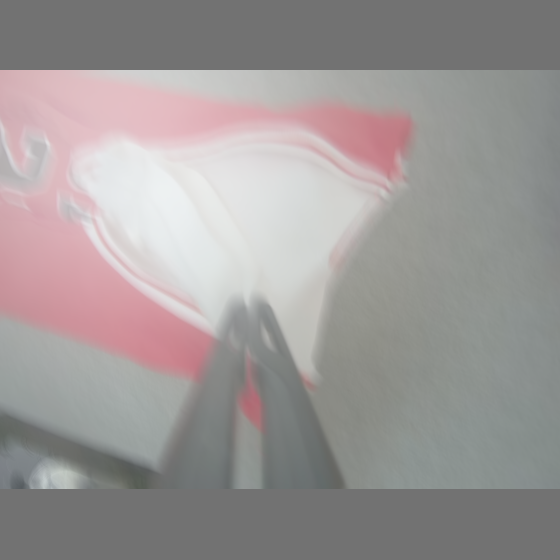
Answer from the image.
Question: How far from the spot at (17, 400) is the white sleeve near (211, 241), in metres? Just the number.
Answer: 0.196

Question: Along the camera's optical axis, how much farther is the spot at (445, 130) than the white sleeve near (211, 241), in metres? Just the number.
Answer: 0.049

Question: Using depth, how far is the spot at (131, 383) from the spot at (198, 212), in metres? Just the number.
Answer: 0.123

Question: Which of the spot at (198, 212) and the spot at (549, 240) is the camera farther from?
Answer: spot at (549, 240)

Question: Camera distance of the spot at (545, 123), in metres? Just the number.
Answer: 0.197

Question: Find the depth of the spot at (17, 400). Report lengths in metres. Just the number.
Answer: 0.194

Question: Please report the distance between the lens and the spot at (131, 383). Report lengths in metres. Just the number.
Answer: 0.187

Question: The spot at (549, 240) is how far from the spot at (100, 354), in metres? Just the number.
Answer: 0.290

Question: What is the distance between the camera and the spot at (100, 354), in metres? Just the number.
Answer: 0.186

